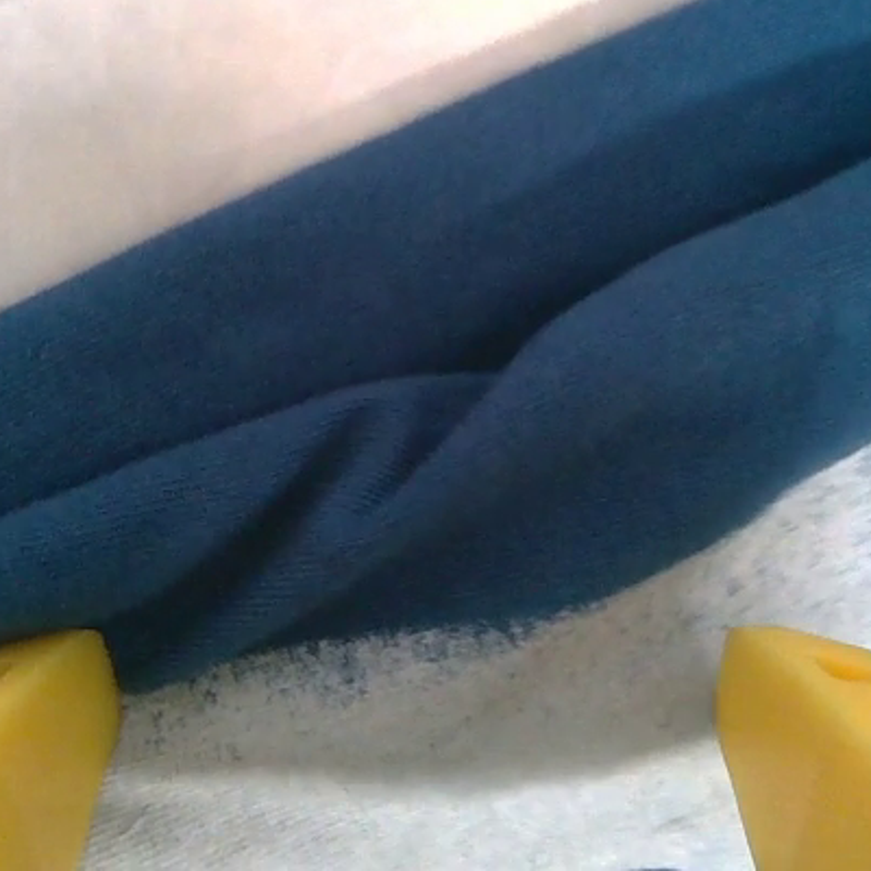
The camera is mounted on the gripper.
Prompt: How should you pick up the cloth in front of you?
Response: Pinch a raised fold of the cloth between your fingers and lift it gently so it doesn't slip or stretch.

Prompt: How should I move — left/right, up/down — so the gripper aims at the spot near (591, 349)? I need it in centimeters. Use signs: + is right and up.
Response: 1.8, 3.5

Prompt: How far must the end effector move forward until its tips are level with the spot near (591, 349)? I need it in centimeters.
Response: 1.0

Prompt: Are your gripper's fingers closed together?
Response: No, they are apart.

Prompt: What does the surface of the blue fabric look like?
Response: It has a fine ribbed knit texture with soft folds running across it.

